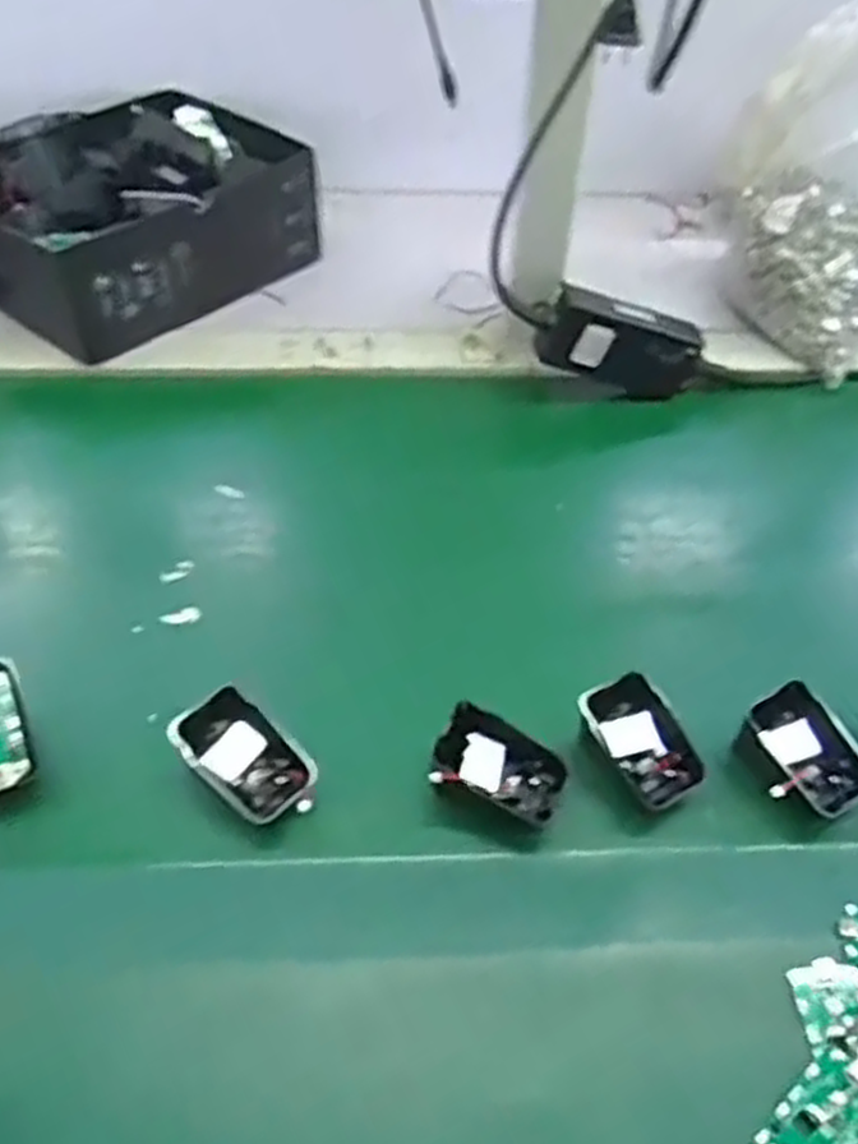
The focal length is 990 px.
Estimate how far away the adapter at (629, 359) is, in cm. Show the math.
Edges: (545, 324), (696, 375)
Real span: about 11.4 cm
Apparent span = sqrt((696 - 545)^2 + (375 - 324)^2) = 159 px
Distance = focal length * real span / apparent span = 990 * 11.4 / 159 = 71.0 cm
